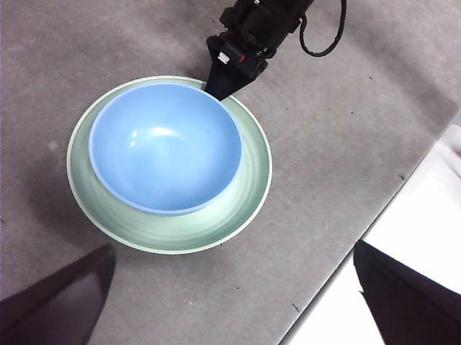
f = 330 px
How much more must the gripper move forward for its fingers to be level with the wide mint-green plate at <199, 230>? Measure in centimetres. 16.3
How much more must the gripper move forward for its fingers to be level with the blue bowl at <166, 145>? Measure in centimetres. 23.3
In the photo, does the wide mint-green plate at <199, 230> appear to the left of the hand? Yes
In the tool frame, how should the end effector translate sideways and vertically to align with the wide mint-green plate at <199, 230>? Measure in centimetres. left: 3.5 and down: 8.7
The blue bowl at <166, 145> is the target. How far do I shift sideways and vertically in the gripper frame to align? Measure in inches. left: 3.0 and down: 0.9
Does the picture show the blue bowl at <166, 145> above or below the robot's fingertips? Above
